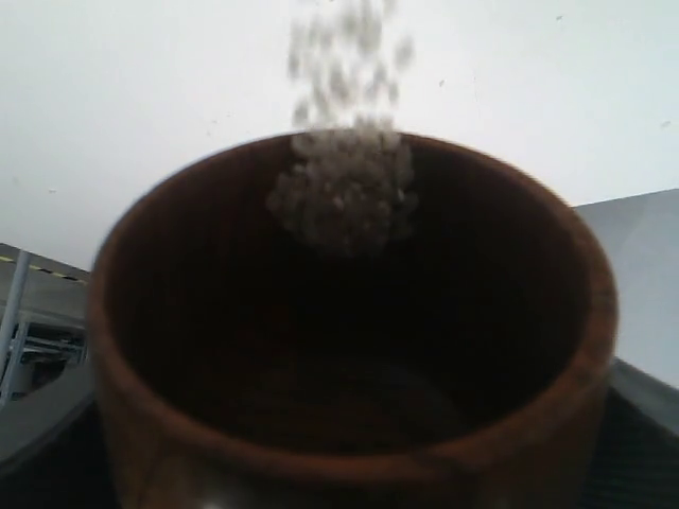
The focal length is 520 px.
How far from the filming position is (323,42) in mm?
245

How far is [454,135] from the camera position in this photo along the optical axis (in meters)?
0.313

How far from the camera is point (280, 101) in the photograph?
11.30 inches

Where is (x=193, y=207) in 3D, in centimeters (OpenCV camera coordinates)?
(-2.7, -0.5, 9.6)

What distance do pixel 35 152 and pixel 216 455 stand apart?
35.0cm

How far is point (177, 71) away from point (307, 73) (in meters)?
0.066

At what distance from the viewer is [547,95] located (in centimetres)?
27.6

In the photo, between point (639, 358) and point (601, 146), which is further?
point (639, 358)

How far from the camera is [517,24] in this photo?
0.756 ft

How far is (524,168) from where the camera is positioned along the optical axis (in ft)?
1.134

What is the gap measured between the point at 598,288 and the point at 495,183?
2.7cm

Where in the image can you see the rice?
(345, 196)

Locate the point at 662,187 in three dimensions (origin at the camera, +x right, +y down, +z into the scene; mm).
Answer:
(223, -32, 364)

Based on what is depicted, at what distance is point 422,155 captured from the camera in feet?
0.333

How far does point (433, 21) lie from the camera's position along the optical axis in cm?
23.0

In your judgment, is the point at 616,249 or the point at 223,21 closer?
the point at 223,21

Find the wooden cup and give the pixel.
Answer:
[351,351]

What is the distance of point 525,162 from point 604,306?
0.939 ft
